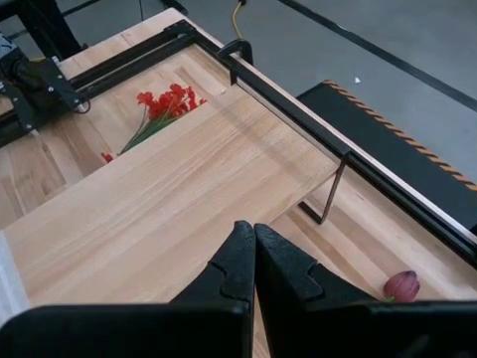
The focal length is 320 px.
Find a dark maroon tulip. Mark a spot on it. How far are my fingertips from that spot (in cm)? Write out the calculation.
Where the fingertips would meet: pixel (258, 233), depth ≈ 10.9 cm
Dark maroon tulip: pixel (400, 286), depth ≈ 41.1 cm
Ahead = object depth - fingertip depth = 41.1 - 10.9 = 30.2 cm
Right of the fingertips ≈ 21.4 cm
Down from the fingertips ≈ 12.2 cm
Total distance = √(ahead² + right² + down²) = √(30.2² + 21.4² + 12.2²) = 39.0 cm
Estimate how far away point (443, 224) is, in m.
0.453
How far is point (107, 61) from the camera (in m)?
0.752
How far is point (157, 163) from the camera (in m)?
0.405
